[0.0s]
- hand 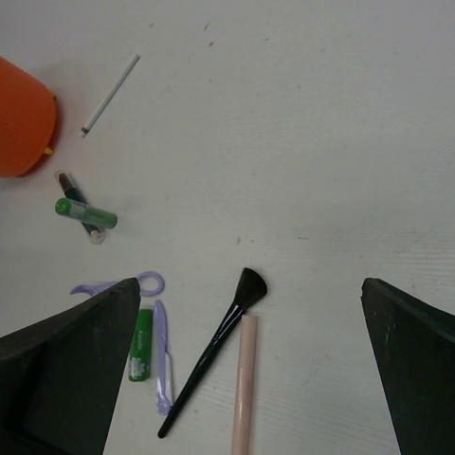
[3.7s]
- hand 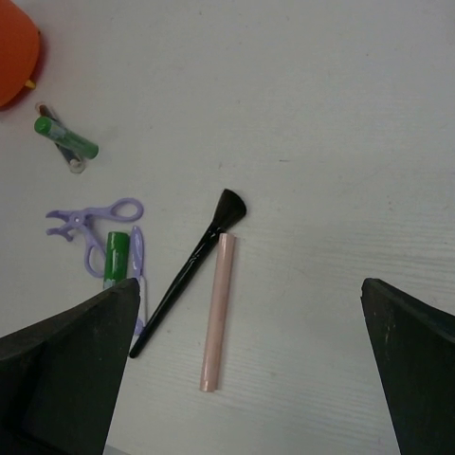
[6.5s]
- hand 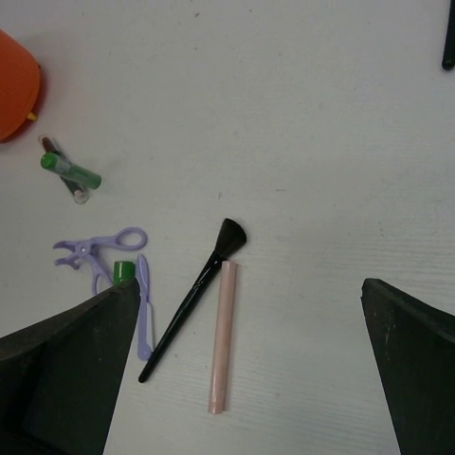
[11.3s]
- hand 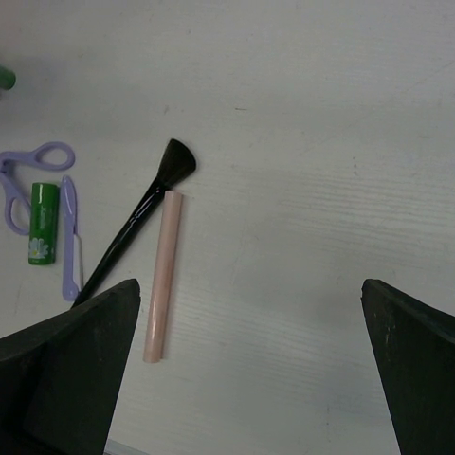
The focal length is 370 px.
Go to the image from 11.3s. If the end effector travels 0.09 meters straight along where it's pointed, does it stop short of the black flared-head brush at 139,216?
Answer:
Yes.
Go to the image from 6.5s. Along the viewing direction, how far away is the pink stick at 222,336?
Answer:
0.32 meters.
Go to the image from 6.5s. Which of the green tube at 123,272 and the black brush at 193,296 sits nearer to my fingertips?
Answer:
The black brush.
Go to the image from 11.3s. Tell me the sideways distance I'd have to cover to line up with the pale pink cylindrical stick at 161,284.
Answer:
Left by 0.07 meters.
